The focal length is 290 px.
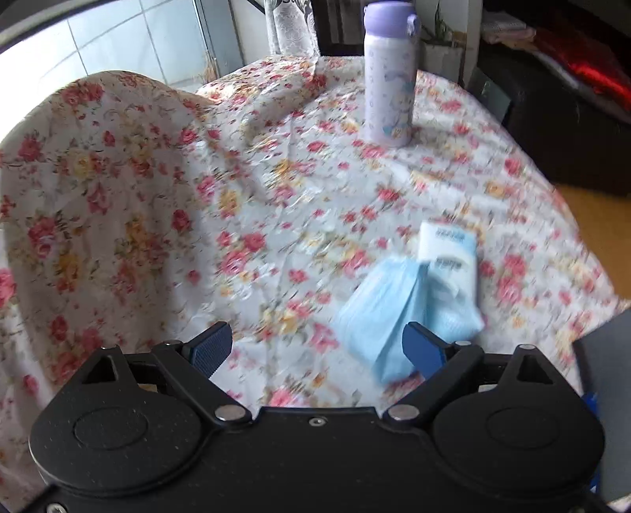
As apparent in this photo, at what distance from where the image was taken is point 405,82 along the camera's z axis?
26.9 cm

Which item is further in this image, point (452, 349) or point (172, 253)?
point (172, 253)

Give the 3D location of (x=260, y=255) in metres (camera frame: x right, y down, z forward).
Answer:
(-0.052, -0.002, 0.259)

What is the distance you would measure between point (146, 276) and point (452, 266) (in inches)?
9.83

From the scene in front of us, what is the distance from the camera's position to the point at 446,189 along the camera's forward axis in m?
0.271

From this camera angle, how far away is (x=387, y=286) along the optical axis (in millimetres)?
173

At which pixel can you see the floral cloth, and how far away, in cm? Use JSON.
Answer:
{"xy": [256, 205], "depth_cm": 29.0}

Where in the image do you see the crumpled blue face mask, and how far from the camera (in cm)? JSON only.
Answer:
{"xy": [384, 311], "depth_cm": 16.8}

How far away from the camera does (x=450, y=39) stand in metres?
0.719

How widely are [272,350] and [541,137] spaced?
95.4 centimetres

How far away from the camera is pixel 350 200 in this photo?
286 millimetres

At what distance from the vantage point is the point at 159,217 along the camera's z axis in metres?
0.245

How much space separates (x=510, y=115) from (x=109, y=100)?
92.9 centimetres

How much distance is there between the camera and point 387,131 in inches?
12.66

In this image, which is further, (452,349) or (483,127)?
(483,127)

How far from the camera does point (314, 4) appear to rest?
0.504 meters

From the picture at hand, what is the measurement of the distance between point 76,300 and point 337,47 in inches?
29.47

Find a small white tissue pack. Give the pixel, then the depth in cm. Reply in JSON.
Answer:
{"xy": [447, 252], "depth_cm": 20.7}

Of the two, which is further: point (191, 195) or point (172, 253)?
point (191, 195)

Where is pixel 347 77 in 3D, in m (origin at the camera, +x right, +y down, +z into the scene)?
(0.053, -0.330, 0.464)
